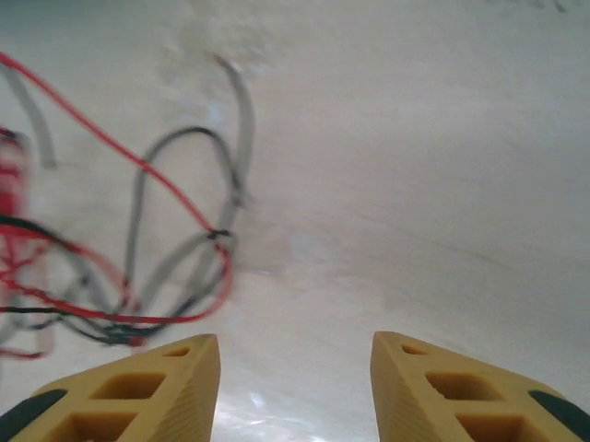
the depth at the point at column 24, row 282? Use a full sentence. In camera coordinates, the point at column 24, row 282 has a depth of 274 millimetres.
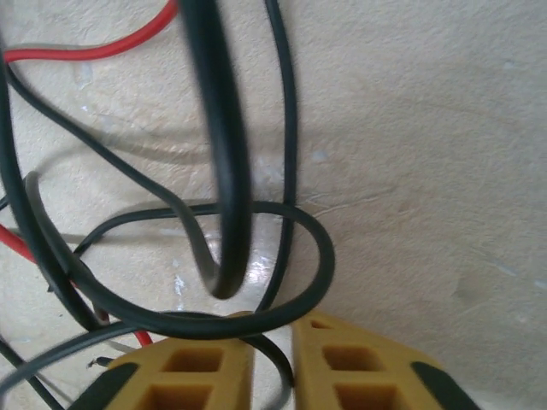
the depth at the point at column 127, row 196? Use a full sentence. In camera coordinates, the point at column 127, row 196 has a depth of 112 millimetres.
